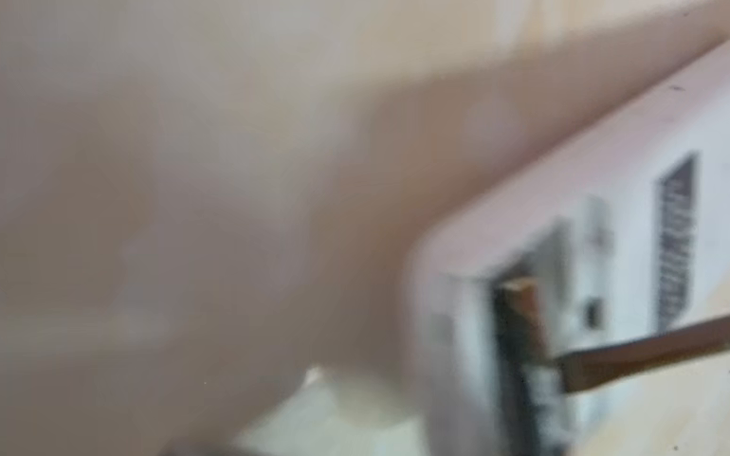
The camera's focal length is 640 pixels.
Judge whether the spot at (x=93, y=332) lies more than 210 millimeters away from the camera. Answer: No.
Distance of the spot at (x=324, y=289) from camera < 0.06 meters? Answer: No.
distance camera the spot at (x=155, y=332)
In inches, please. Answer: 4 inches.
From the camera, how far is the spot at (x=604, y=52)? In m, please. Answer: 0.13 meters.
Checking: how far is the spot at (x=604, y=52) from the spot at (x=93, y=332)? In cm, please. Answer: 10 centimeters.
